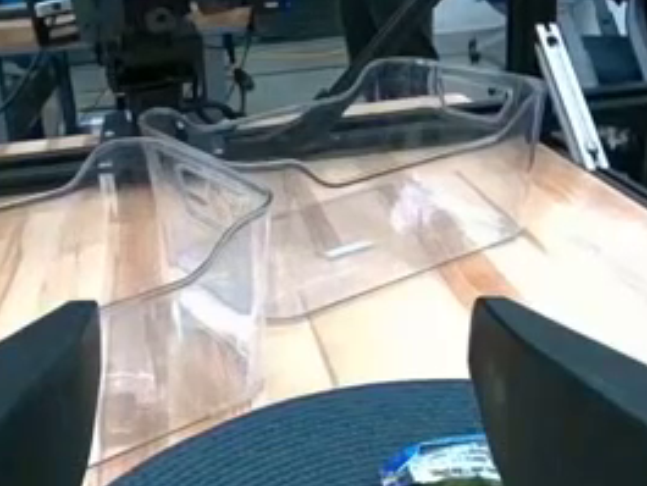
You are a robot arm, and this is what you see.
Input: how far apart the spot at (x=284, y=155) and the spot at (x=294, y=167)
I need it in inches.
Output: 1.6 inches
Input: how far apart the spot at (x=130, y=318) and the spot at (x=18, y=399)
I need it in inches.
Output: 17.1 inches
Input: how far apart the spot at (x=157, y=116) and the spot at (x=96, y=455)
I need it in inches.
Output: 15.9 inches
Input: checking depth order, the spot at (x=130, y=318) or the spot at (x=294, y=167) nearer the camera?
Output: The spot at (x=130, y=318)
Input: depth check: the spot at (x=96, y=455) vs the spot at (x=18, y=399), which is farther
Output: The spot at (x=96, y=455)
